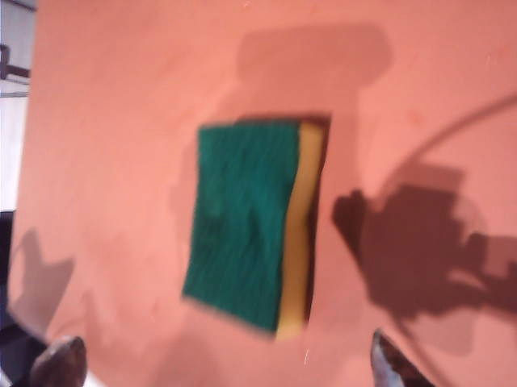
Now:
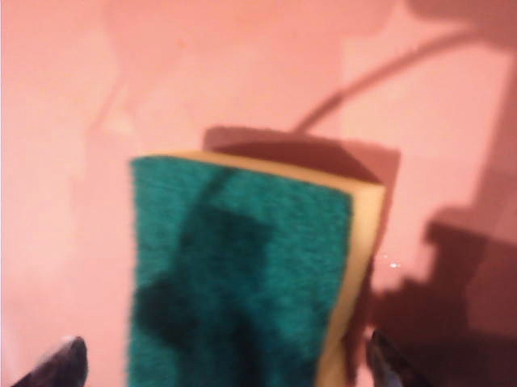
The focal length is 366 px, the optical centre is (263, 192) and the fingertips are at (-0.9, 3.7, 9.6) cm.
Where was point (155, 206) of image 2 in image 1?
[209, 151]
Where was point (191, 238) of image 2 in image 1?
[226, 165]
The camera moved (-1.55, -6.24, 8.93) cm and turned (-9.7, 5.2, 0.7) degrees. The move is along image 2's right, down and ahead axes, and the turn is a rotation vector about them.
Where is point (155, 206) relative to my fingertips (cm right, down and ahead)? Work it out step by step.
Same point in image 1: (209, 151)
Lens distortion: small
Corrected for the turn = (209, 151) rotated by (9.7, -5.2, -0.7) degrees = (171, 86)
Disparity in y = 86 - 206 = -120 px
Pixels from centre = 86 - 192 = -106 px
Depth = (focal length * move down - pixels from centre * move ahead) / disparity = (366 * (-6.24) - (-106) * 8.93) / (-120) = (-2283.84 - (-946.58)) / (-120) = -1337.26 / (-120) = 11.1 cm
Right of the camera = (x - centre x) * depth / focal length = (155 - 263) * 11.1 / 366 = -3.3 cm
Down from the camera = (y - centre y) * depth / focal length = (206 - 192) * 11.1 / 366 = 0.4 cm
From the fingertips = (right, down, depth) - fingertips = (-3.3, 0.4, 11.1) - (-0.9, 3.7, 9.6) = (-2.4, -3.3, 1.5) cm
If I closed now, would that point be between the fingertips? no
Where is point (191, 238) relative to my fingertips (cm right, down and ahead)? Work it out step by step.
Same point in image 1: (226, 165)
Lens distortion: small
Corrected for the turn = (226, 165) rotated by (9.7, -5.2, -0.7) degrees = (190, 101)
Disparity in y = 101 - 238 = -137 px
Pixels from centre = 101 - 192 = -91 px
Depth = (focal length * move down - pixels from centre * move ahead) / disparity = (366 * (-6.24) - (-91) * 8.93) / (-137) = (-2283.84 - (-812.63)) / (-137) = -1471.21 / (-137) = 10.7 cm
Right of the camera = (x - centre x) * depth / focal length = (191 - 263) * 10.7 / 366 = -2.1 cm
Down from the camera = (y - centre y) * depth / focal length = (238 - 192) * 10.7 / 366 = 1.3 cm
From the fingertips = (right, down, depth) - fingertips = (-2.1, 1.3, 10.7) - (-0.9, 3.7, 9.6) = (-1.2, -2.4, 1.1) cm
If I closed now, would that point be between the fingertips? no
